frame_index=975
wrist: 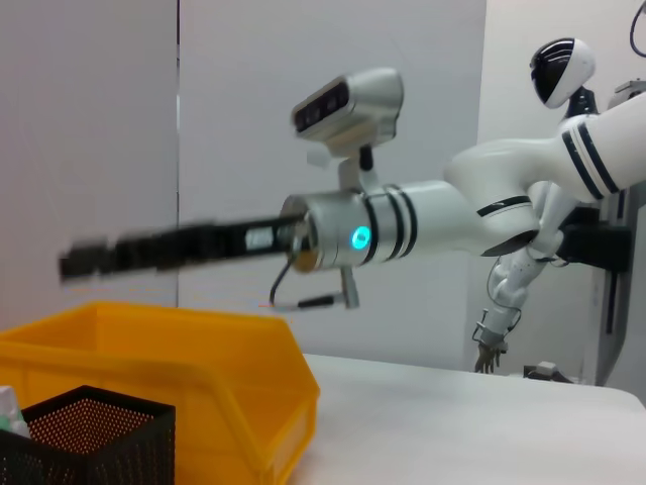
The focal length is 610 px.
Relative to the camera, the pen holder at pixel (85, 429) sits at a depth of 0.388 metres.
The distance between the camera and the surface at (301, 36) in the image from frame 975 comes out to 0.796 metres.
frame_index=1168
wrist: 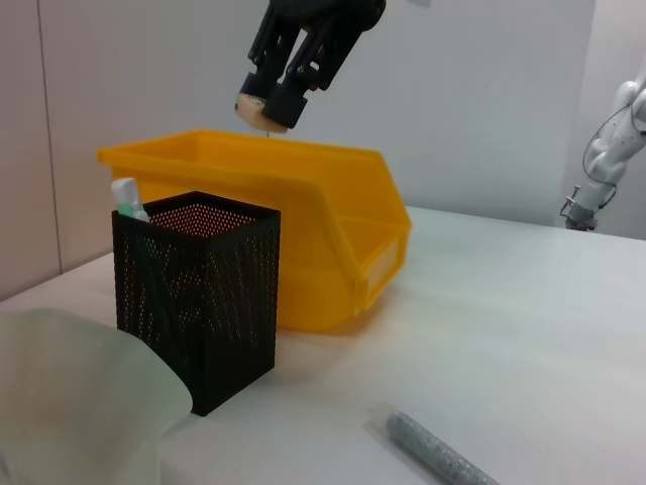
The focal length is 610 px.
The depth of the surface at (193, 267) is 0.327 metres.
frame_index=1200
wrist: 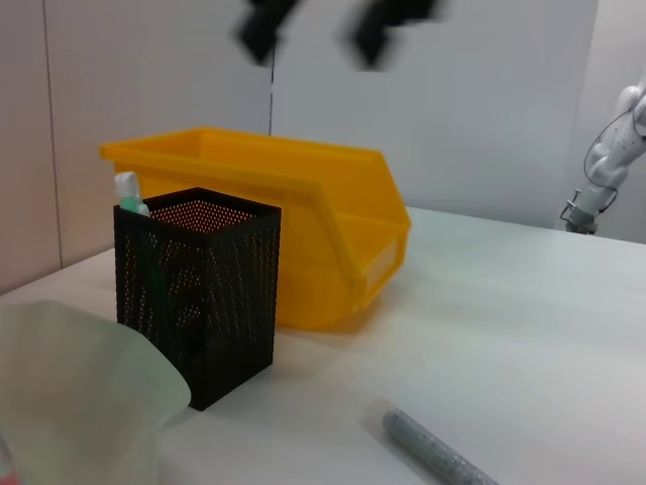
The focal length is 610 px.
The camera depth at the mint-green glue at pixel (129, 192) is 0.352 metres.
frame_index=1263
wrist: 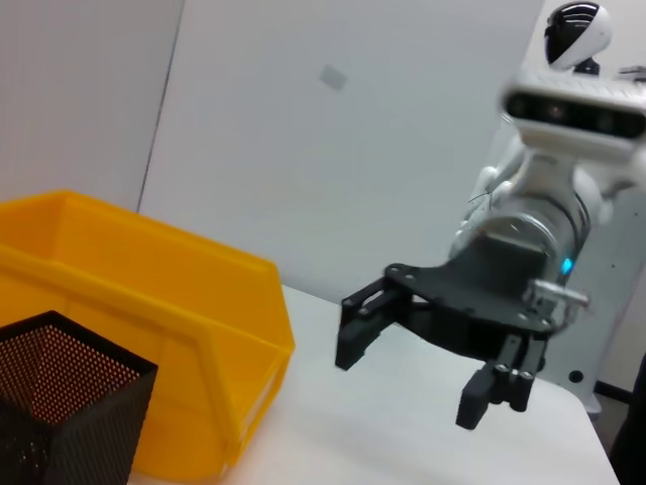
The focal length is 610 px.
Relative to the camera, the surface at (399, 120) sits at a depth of 0.733 metres.
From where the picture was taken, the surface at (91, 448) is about 0.277 metres away.
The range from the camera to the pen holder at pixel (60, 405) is 0.334 metres.
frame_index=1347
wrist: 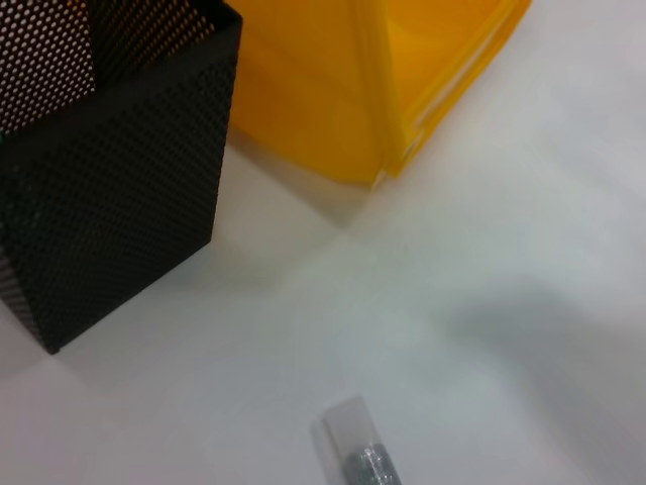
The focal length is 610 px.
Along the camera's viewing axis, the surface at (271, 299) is 0.235 metres out.
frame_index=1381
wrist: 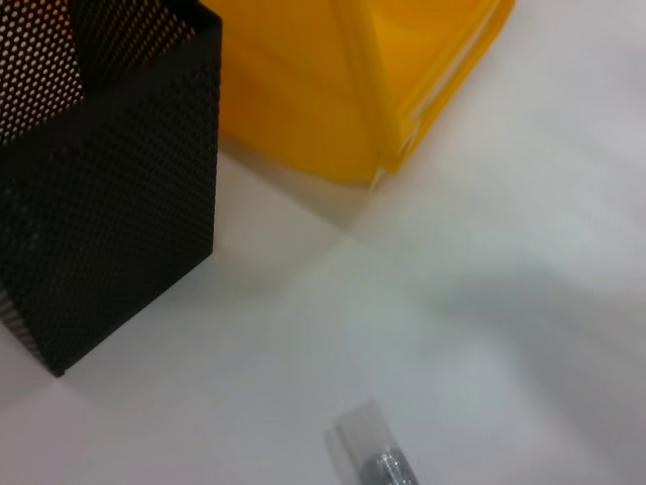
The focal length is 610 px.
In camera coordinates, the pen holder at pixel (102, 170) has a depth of 0.147 metres.
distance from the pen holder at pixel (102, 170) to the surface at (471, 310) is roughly 0.154 metres
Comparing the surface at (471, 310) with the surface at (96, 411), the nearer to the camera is the surface at (96, 411).
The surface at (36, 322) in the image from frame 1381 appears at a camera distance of 0.170 metres.
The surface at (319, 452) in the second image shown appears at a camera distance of 0.330 metres.
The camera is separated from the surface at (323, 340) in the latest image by 0.227 metres.
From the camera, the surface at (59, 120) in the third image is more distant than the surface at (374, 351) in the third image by 0.083 metres.
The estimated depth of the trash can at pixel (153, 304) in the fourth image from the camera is 0.346 metres.
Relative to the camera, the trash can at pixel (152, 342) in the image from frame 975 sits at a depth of 0.545 metres.
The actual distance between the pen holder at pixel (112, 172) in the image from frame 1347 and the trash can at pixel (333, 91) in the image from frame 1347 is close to 0.091 metres.
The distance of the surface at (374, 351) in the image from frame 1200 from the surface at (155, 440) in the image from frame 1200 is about 0.222 metres.
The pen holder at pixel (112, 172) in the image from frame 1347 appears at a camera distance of 0.154 metres.
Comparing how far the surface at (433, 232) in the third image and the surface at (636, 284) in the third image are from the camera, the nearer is the surface at (636, 284) in the third image.
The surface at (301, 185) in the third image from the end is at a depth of 0.768 metres.
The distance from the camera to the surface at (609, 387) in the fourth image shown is 2.542 metres.
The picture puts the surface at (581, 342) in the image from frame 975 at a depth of 2.420 metres.
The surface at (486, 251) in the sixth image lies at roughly 0.259 metres from the camera.
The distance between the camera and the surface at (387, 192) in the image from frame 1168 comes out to 0.523 metres.
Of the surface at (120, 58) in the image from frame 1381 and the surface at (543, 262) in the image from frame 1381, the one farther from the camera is the surface at (543, 262) in the image from frame 1381.
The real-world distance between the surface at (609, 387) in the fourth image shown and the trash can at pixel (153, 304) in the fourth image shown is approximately 2.607 metres.
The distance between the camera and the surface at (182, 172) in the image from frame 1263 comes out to 0.787 metres.
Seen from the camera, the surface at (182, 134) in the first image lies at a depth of 0.842 metres.
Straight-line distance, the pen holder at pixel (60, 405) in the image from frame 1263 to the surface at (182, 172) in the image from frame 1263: 0.489 metres.
